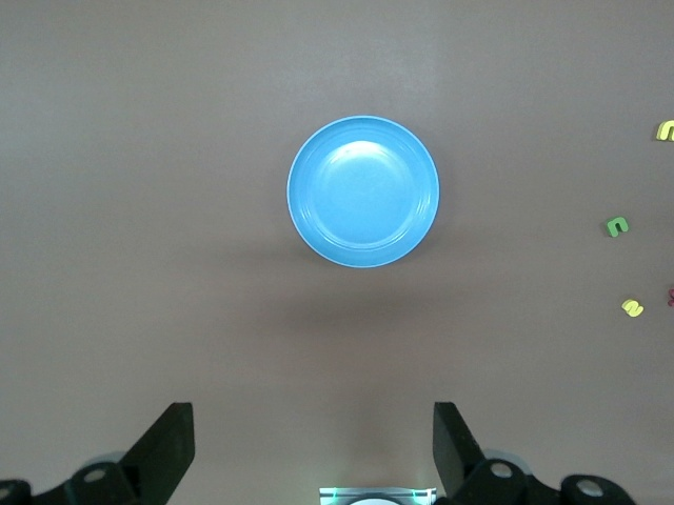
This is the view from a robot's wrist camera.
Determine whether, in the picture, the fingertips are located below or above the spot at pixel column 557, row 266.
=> Below.
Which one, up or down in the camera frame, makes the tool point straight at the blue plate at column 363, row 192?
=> Up.
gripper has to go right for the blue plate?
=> Yes.
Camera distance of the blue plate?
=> 21.5in.
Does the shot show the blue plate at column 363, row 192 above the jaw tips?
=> Yes.
